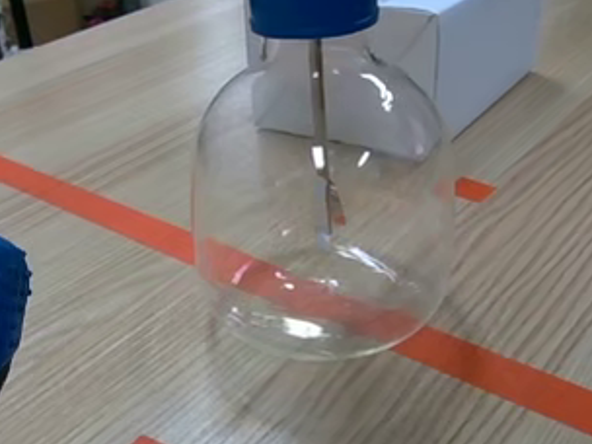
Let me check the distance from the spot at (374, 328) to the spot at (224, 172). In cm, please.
Somewhere around 7.0 cm.
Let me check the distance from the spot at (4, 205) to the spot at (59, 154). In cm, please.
Somewhere around 5.8 cm.
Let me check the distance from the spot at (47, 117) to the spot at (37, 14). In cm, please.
Somewhere around 202.8 cm.
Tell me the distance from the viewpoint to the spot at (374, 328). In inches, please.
The depth is 9.8 in.
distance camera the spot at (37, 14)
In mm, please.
About 2330 mm from the camera.
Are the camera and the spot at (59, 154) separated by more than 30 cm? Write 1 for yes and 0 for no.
1
